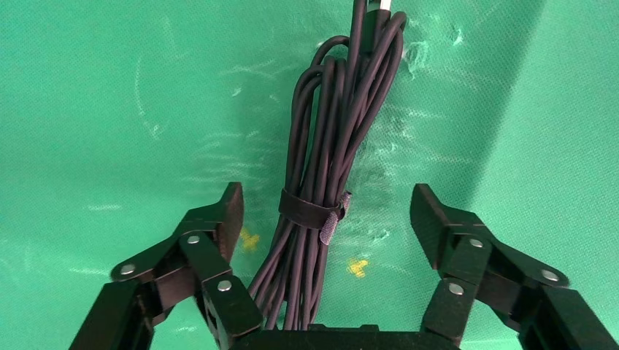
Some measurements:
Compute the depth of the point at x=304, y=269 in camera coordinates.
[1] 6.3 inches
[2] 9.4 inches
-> [1] 6.3 inches
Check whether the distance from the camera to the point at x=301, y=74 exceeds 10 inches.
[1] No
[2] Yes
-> [1] No
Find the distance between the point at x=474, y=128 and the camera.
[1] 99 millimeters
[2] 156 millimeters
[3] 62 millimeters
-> [2] 156 millimeters
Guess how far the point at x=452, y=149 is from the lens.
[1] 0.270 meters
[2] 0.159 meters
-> [2] 0.159 meters
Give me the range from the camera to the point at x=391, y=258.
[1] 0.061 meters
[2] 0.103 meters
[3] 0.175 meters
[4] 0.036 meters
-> [3] 0.175 meters
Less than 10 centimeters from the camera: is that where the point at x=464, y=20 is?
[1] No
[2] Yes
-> [1] No
